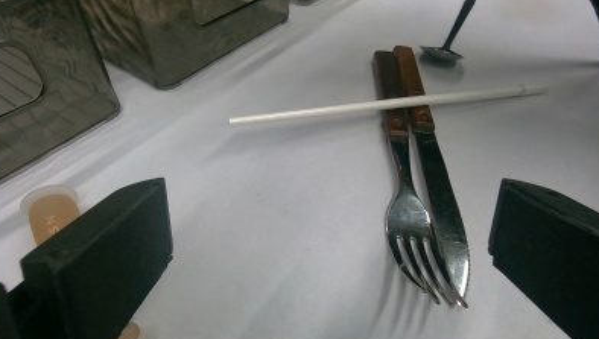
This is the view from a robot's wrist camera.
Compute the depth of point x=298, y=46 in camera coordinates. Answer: 10.9 inches.
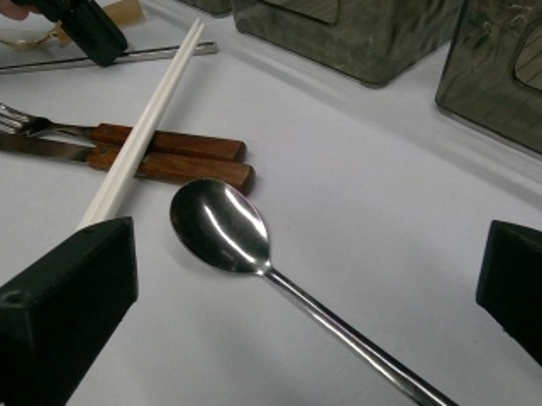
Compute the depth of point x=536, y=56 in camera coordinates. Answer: 6.2 inches.
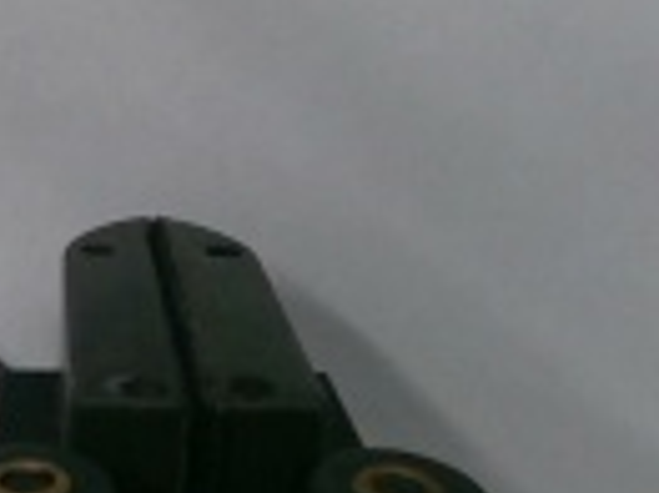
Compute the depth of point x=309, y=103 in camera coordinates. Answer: 4.8 inches.
